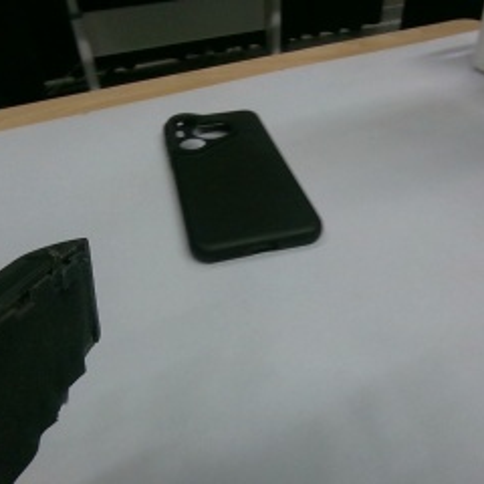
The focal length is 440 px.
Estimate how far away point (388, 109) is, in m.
0.39
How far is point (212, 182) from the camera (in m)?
0.28
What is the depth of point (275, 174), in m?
0.29
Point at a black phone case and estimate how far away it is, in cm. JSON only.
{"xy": [251, 216], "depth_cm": 25.6}
